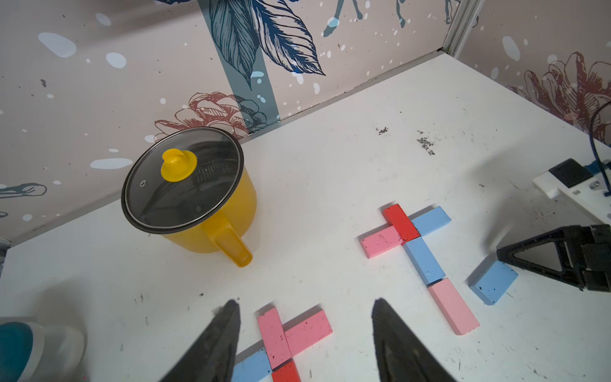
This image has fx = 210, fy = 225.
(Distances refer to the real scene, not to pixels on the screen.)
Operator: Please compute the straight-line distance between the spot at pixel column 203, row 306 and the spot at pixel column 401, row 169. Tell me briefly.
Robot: Estimated: 41.5 cm.
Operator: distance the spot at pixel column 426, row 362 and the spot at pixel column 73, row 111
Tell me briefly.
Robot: Just about 53.5 cm.
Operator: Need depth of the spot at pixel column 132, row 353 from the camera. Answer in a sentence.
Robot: It's 30.5 cm away.
